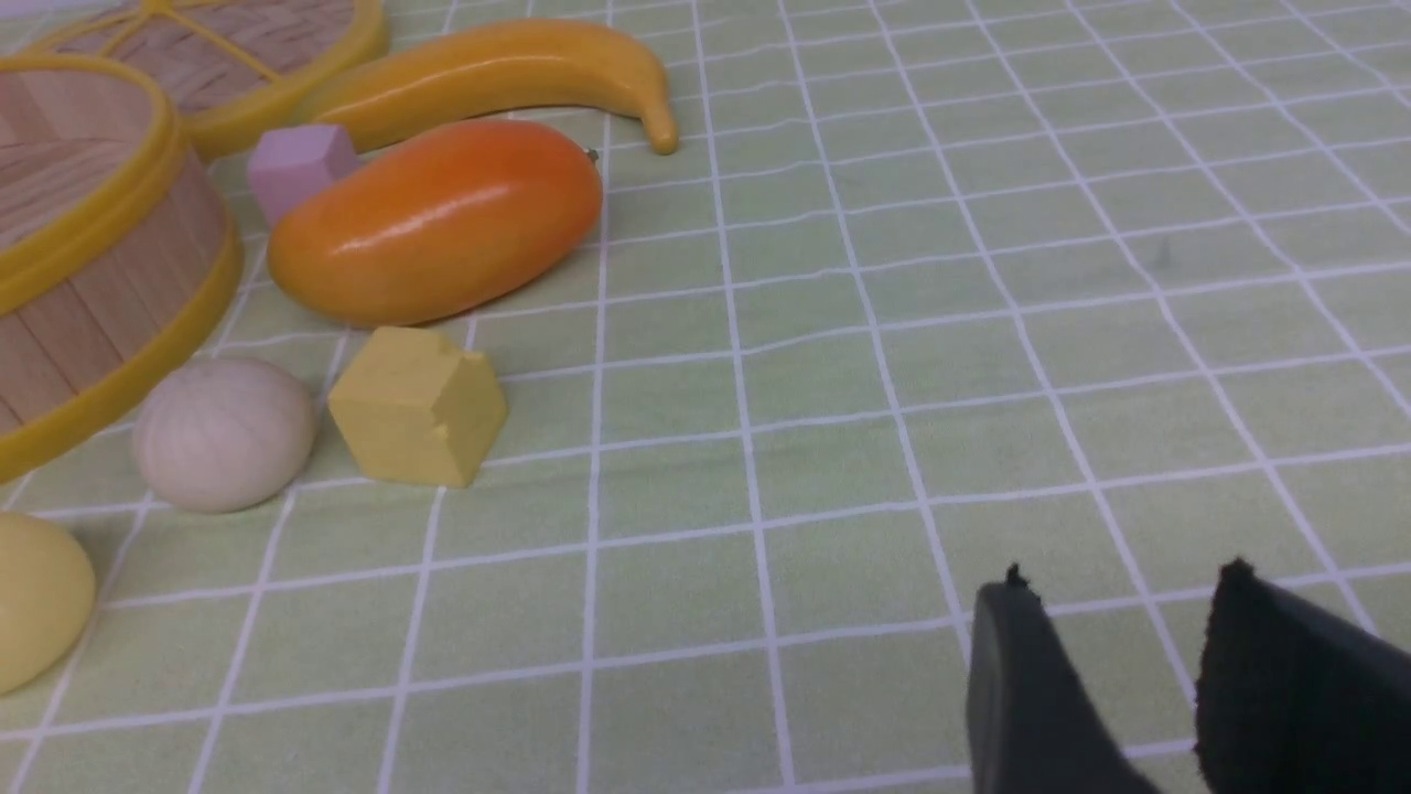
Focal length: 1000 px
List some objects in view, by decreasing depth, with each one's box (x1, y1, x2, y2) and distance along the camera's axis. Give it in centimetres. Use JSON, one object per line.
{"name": "round wooden lid", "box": [34, 0, 388, 159], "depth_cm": 49.7}
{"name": "yellow banana", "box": [291, 18, 679, 154], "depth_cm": 45.8}
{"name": "pink cube", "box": [247, 125, 360, 228], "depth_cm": 39.1}
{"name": "orange papaya", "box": [267, 118, 604, 328], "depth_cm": 34.0}
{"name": "wooden round box", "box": [0, 54, 244, 483], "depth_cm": 33.4}
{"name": "white egg-shaped object", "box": [132, 357, 317, 513], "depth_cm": 28.9}
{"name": "yellow block", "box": [328, 326, 507, 487], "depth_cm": 28.1}
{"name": "round yellow object", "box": [0, 513, 96, 695], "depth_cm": 26.1}

